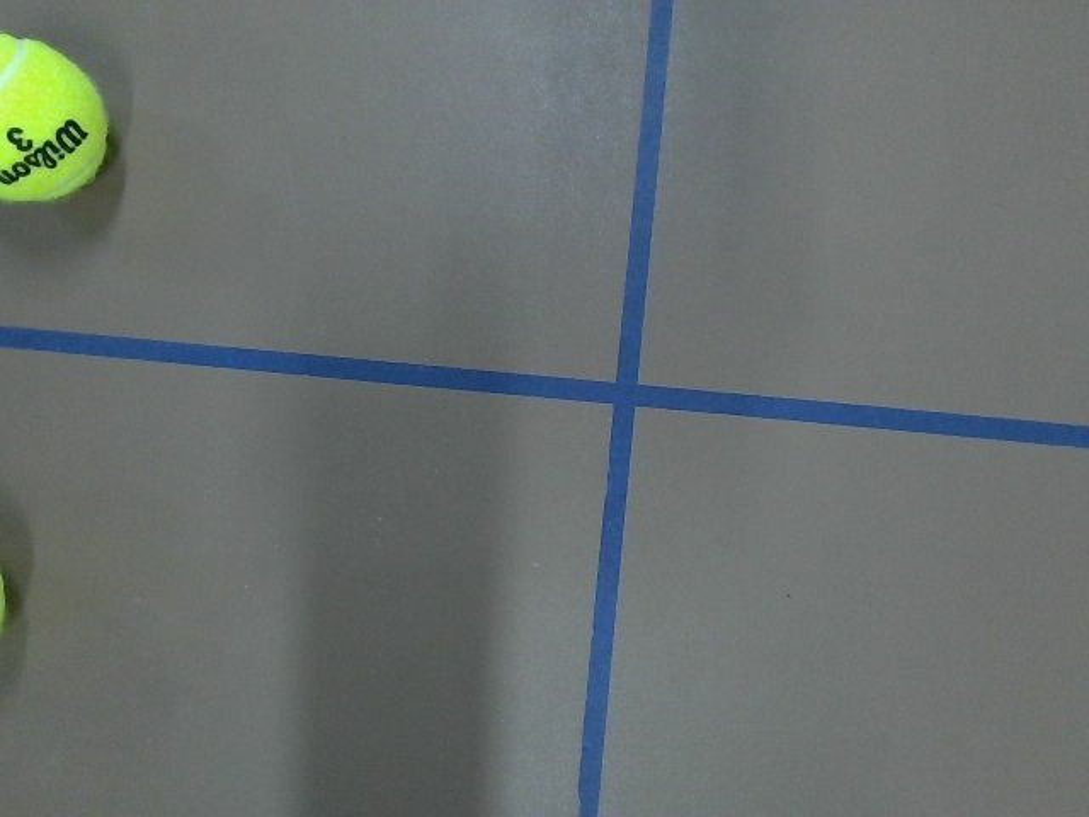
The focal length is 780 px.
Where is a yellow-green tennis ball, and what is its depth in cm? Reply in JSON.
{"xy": [55, 123], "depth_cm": 32.4}
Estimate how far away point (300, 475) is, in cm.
36.7
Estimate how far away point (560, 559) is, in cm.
36.3
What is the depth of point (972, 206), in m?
0.363
